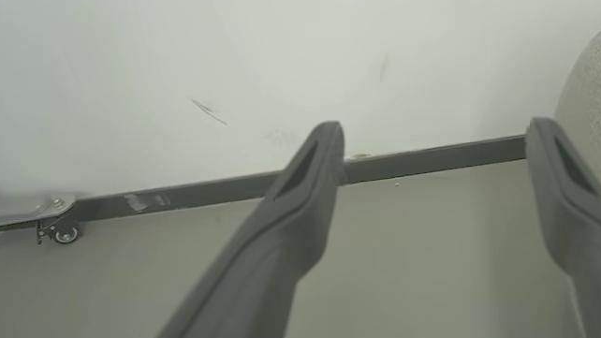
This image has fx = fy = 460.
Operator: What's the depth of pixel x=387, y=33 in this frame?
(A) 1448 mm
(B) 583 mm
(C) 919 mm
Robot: (B)
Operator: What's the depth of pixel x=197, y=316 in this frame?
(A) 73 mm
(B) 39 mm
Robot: (A)
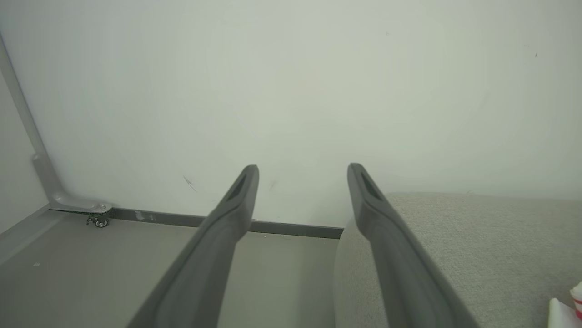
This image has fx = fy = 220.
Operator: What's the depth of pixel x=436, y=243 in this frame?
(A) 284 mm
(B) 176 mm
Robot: (A)
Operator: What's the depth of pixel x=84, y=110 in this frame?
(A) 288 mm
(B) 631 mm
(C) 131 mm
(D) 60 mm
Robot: (B)
